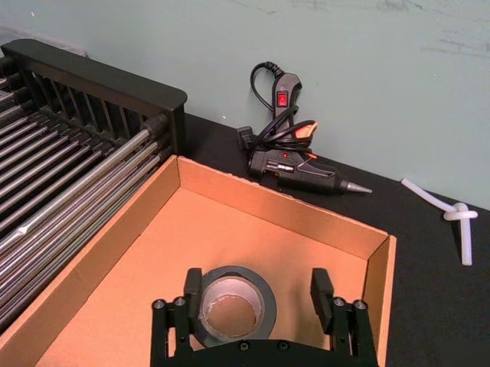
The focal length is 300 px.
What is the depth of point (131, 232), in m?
0.25
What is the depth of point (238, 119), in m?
0.37
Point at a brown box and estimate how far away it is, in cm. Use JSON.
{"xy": [196, 215], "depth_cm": 28.1}
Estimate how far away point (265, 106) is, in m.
0.34
